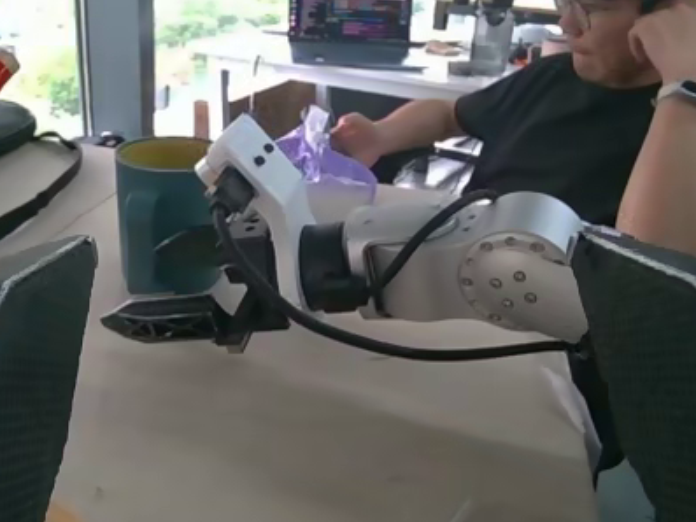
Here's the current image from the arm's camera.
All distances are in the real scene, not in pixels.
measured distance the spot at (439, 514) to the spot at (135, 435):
15 cm.
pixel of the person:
(624, 109)
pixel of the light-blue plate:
Light-blue plate not visible.
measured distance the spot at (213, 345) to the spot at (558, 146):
75 cm.
